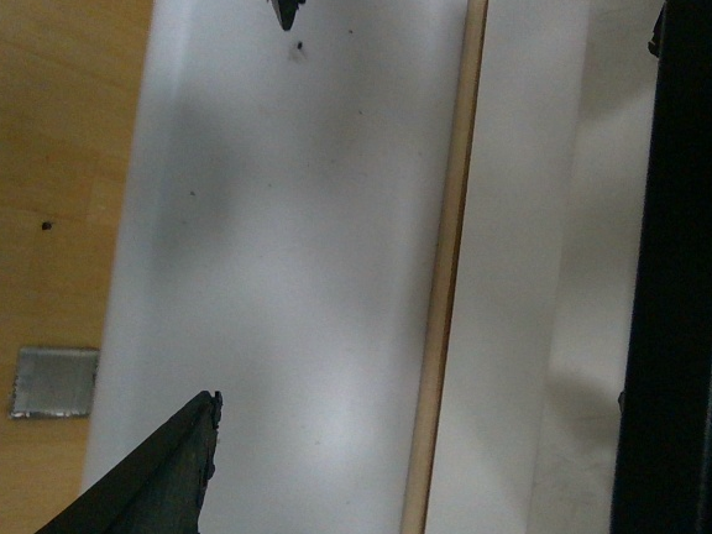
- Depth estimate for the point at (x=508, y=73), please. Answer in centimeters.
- 26.1 cm
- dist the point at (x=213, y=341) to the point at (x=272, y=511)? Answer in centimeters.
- 8.2 cm
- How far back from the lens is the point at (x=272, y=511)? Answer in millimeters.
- 212 mm
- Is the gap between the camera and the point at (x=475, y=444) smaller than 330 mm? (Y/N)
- Y
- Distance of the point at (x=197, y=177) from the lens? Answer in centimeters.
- 19.4 cm
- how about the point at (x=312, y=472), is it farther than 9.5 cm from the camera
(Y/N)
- Y
